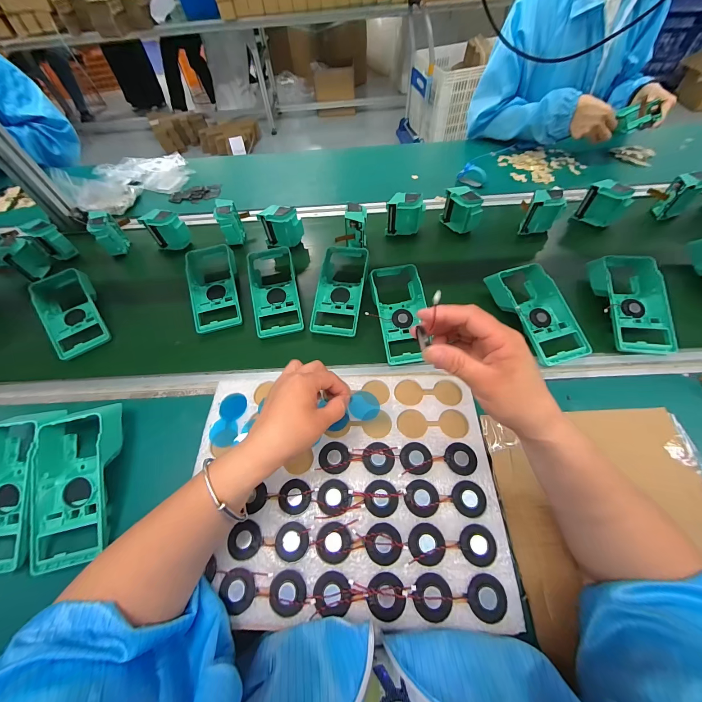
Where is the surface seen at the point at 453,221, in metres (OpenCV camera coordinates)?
(0.225, -0.286, 0.654)

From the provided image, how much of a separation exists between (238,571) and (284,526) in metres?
0.06

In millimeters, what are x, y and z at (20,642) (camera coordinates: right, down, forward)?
(-229, 202, 206)

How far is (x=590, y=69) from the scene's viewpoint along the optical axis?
2.521 ft

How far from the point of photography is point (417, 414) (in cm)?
35.6

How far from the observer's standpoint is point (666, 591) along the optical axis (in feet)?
0.78

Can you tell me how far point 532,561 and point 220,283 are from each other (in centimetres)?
63.4

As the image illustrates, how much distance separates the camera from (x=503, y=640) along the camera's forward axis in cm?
23.7

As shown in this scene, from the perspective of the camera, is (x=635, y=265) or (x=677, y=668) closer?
(x=677, y=668)

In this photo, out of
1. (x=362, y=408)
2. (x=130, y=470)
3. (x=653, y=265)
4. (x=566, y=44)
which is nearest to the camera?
(x=362, y=408)

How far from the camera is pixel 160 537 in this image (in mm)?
252

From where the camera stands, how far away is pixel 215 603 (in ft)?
0.87

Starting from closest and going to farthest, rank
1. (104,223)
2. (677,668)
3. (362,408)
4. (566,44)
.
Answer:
(677,668) < (362,408) < (104,223) < (566,44)

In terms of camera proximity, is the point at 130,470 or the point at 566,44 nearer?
the point at 130,470

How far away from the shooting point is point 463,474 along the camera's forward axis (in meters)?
0.32

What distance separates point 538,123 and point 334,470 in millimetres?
989

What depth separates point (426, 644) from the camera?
0.23 metres

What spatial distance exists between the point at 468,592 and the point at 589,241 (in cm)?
76.0

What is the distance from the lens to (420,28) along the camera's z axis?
1.96 metres

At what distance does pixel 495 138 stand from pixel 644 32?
402 mm

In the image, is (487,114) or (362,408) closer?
(362,408)

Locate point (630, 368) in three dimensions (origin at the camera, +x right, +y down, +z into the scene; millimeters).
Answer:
(426, 27, 452)

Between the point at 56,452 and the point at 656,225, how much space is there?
128.2 centimetres
